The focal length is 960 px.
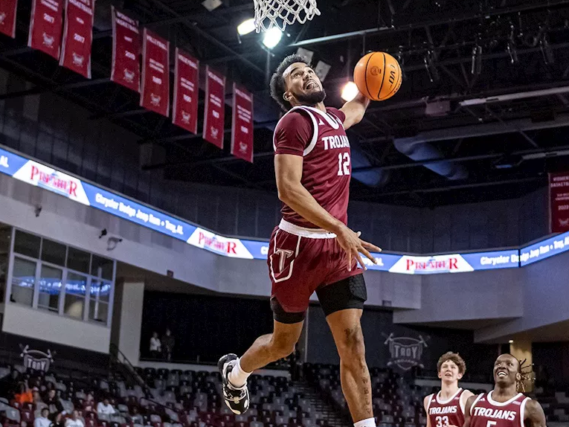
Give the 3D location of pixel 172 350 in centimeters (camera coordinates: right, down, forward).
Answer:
(-368, 455, 3214)

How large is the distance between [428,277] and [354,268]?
97.0 ft

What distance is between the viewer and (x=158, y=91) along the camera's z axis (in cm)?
2137

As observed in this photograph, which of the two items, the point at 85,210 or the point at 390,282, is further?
the point at 390,282

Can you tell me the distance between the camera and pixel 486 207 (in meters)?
34.8

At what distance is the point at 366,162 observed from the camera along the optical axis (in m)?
30.9

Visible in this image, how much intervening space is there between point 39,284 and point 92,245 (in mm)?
2096

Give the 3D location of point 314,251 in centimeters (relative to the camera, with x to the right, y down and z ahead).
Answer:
(17, 21, 530)

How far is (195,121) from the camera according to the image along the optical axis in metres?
21.9

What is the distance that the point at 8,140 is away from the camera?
84.6 ft

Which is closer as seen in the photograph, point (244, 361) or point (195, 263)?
point (244, 361)

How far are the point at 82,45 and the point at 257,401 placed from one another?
12519mm

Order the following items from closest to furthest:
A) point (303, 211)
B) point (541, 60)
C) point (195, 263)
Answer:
point (303, 211) → point (541, 60) → point (195, 263)

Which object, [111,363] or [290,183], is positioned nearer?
[290,183]

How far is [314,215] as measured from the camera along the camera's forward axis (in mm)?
5080

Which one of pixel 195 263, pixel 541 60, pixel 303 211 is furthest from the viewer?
pixel 195 263

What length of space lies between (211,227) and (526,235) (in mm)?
10861

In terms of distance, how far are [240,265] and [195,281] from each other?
1.91m

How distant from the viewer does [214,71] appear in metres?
23.4

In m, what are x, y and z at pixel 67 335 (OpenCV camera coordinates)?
(-5.82, 3.27, 26.27)

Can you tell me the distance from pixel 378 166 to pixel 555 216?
18.4 ft

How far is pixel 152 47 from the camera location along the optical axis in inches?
841

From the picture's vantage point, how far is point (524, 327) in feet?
105
